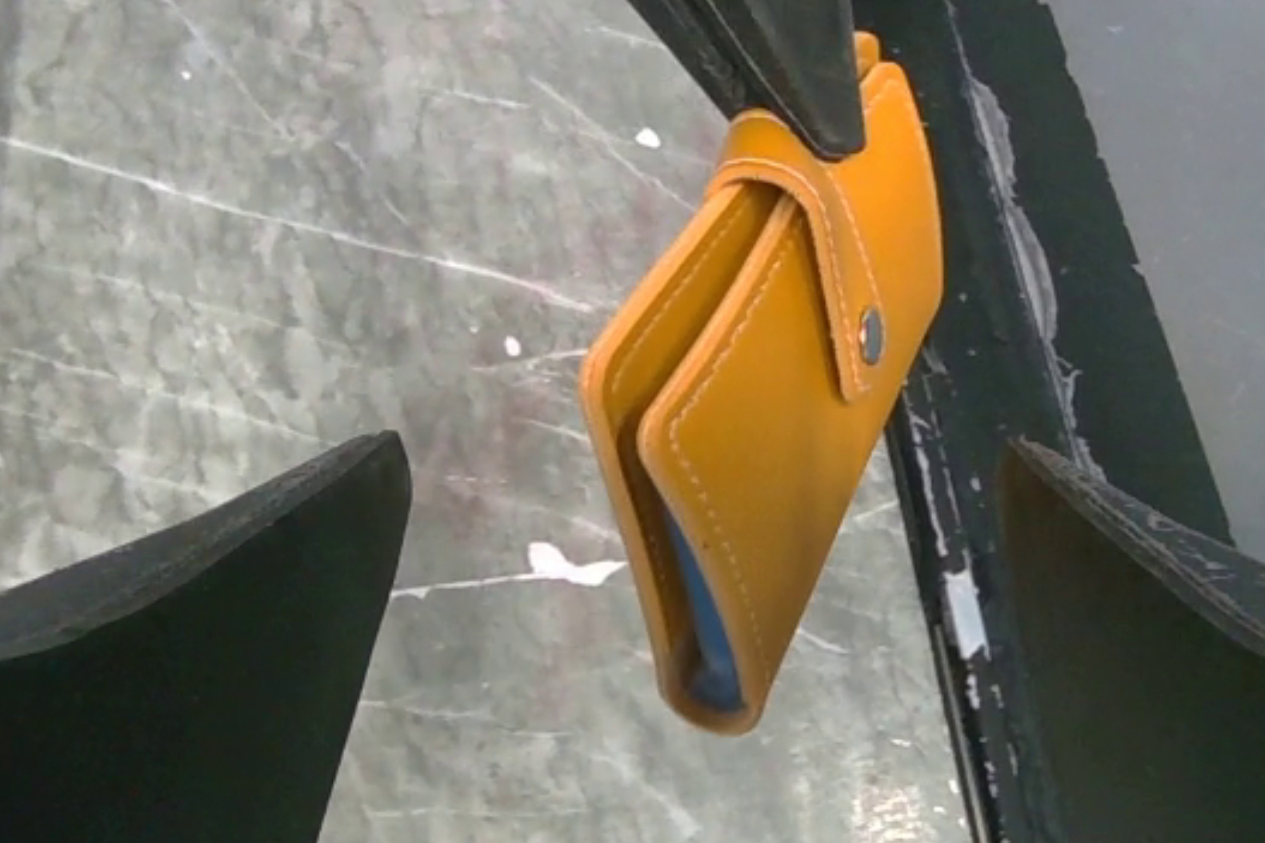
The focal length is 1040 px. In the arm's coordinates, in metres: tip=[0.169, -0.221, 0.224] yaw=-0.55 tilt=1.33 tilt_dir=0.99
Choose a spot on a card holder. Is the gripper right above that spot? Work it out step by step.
Card holder: pixel (752, 356)
Spot straight below the gripper: (696, 462)
Offset right in the picture ≈ 0.006 m
Offset up in the picture ≈ 0.011 m
Picture right, in the arm's axes = (cos(yaw), sin(yaw)) = (cos(-0.55), sin(-0.55)) = (0.853, -0.523)
Picture up, in the arm's axes = (-sin(yaw), cos(yaw)) = (0.523, 0.853)
Move = offset right × picture right + offset up × picture up = 0.006 × (0.853, -0.523) + 0.011 × (0.523, 0.853) = (0.011, 0.006) m
New position = tip + move = (0.169, -0.221) + (0.011, 0.006) = (0.180, -0.215) m
Length of the move = √(0.011² + 0.006²) = 0.013 m
Lined up (within 0.02 m)? 0.013 < 0.02, so yes
